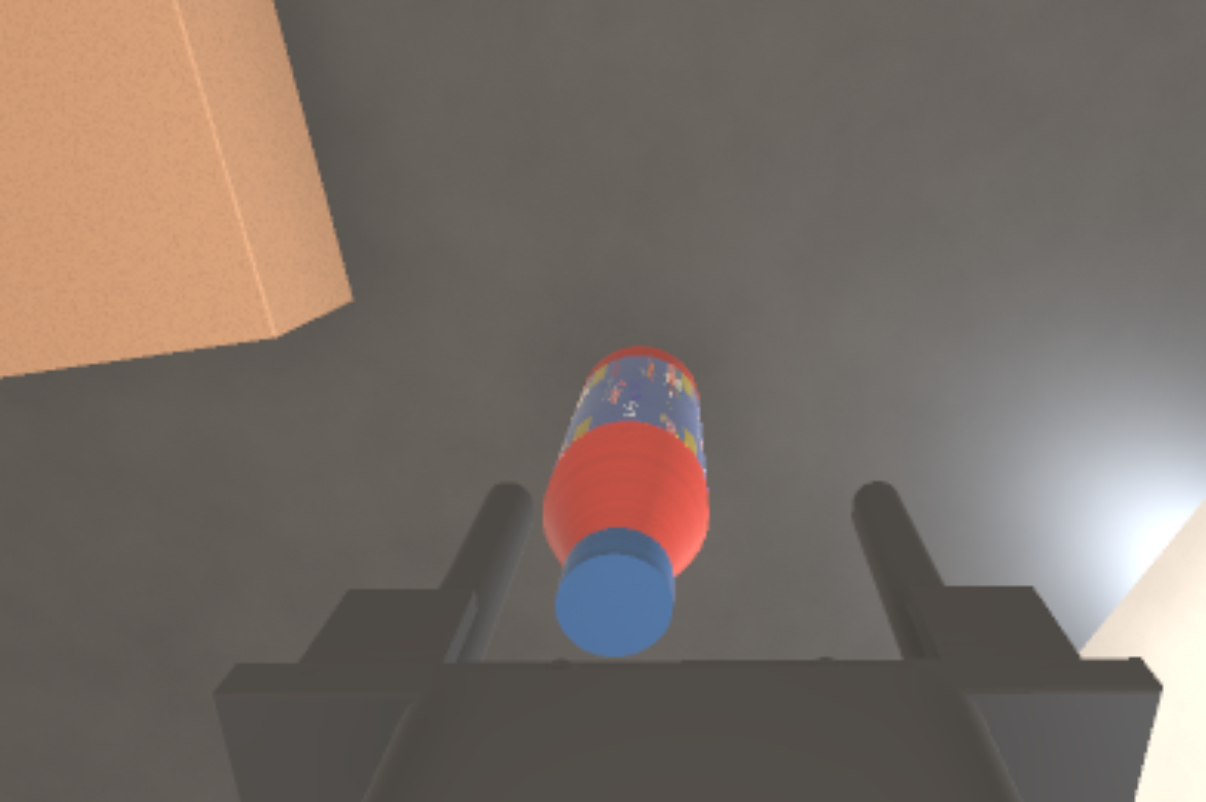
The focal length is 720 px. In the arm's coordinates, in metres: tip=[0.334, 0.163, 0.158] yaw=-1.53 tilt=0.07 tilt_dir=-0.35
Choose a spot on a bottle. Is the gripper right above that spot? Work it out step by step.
Bottle: pixel (627, 501)
Where the gripper would land: (683, 317)
Gap right in the picture ~ -0.018 m
Gap up in the picture ~ -0.023 m
Picture right, in the arm's axes = (cos(yaw), sin(yaw)) = (cos(-1.53), sin(-1.53)) = (0.041, -0.999)
Picture up, in the arm's axes = (-sin(yaw), cos(yaw)) = (0.999, 0.041)
Move = gap right * picture right + gap up * picture up = -0.018 * (0.041, -0.999) + (-0.023) * (0.999, 0.041) = (-0.024, 0.017) m
Target = tip + move = (0.334, 0.163) + (-0.024, 0.017) = (0.310, 0.180) m
Distance to move = sqrt((-0.024)**2 + 0.017**2) = 0.029 m
Lined up (within 0.02 m)? 0.029 >= 0.02, so no
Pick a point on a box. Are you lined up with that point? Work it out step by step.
Box: pixel (7, 90)
Where the gripper would land: (683, 317)
Gap right in the picture ~ -0.214 m
Gap up in the picture ~ 0.090 m
Picture right, in the arm's axes = (cos(yaw), sin(yaw)) = (cos(-1.53), sin(-1.53)) = (0.041, -0.999)
Picture up, in the arm's axes = (-sin(yaw), cos(yaw)) = (0.999, 0.041)
Move = gap right * picture right + gap up * picture up = -0.214 * (0.041, -0.999) + 0.090 * (0.999, 0.041) = (0.081, 0.217) m
Target = tip + move = (0.334, 0.163) + (0.081, 0.217) = (0.415, 0.380) m
Distance to move = sqrt(0.081**2 + 0.217**2) = 0.232 m
Lined up (within 0.02 m)? 0.232 >= 0.02, so no
